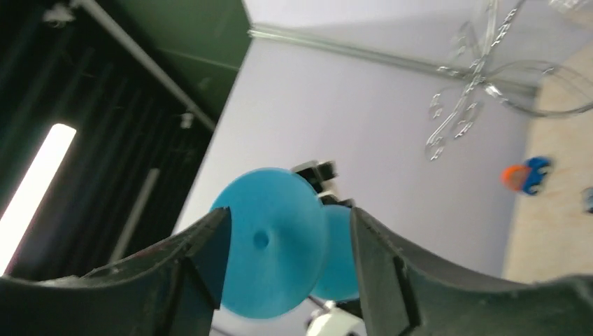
From the camera's viewpoint, the closer of point column 377, row 286 and point column 278, row 178 is point column 377, row 286.
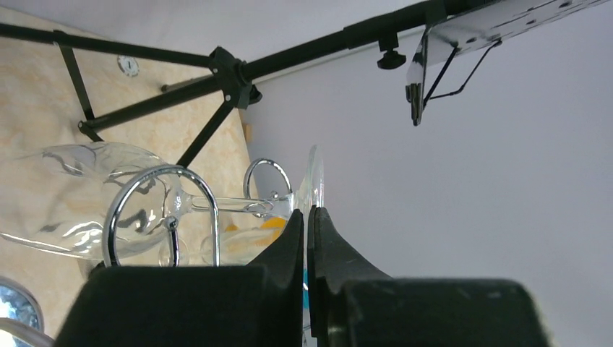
From the camera's viewpoint, the closer of point column 248, row 134 and point column 258, row 261 is point column 258, row 261.
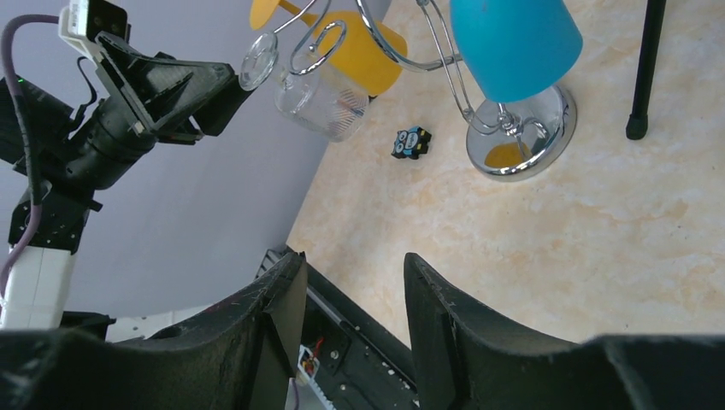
From the camera's viewpoint, the closer of point column 645, row 51 and point column 350, row 348 is point column 645, row 51.
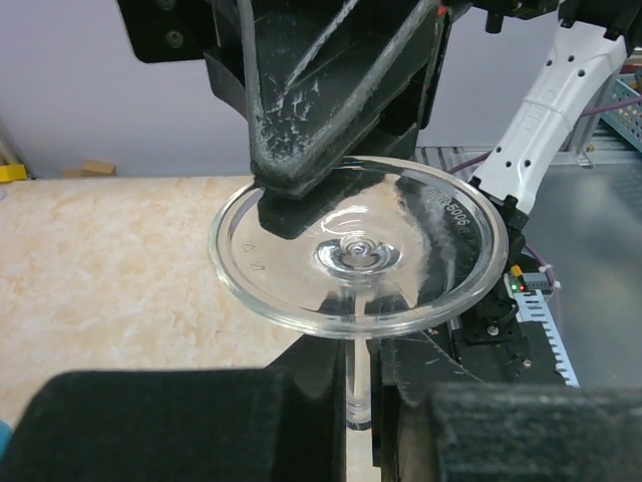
From the camera's viewpoint, the closer of point column 445, row 113 and point column 227, row 323 is point column 227, row 323.
